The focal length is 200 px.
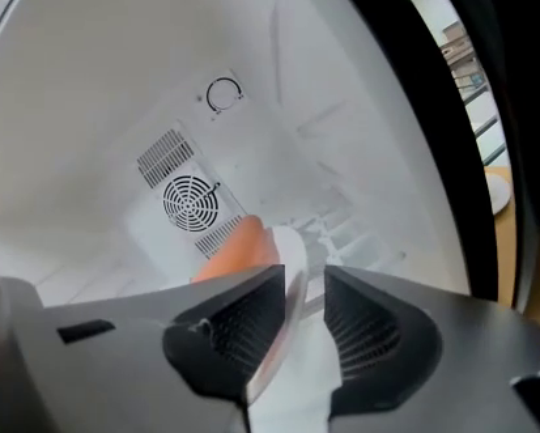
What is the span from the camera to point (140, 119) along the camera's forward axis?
8.87 inches

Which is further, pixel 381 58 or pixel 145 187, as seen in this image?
pixel 145 187

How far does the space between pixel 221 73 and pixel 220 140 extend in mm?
84

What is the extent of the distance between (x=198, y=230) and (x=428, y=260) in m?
0.270

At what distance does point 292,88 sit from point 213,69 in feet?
0.550

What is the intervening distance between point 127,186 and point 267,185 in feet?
0.695

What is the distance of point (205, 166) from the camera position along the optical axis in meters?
0.250

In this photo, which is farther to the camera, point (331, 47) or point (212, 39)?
point (212, 39)

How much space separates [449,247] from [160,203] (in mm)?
314

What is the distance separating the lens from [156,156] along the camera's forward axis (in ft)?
0.819

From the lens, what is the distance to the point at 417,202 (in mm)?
55

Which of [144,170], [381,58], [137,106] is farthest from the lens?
[144,170]

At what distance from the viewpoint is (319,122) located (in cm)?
9.6

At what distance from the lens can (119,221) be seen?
29.4 centimetres

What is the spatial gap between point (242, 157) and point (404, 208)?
20.9 cm

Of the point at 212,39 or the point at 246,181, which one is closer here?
the point at 212,39

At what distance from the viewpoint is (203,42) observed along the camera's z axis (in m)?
0.159

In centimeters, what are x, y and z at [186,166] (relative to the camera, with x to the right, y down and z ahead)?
(-11.2, -6.2, 25.1)

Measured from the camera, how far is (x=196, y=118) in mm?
227

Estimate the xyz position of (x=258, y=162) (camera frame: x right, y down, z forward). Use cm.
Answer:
(-1.6, -6.7, 24.4)

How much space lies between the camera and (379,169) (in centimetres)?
6.6

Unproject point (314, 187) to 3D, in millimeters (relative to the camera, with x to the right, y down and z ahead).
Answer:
(57, -36, 250)

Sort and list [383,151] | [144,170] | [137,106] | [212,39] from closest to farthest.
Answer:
1. [383,151]
2. [212,39]
3. [137,106]
4. [144,170]
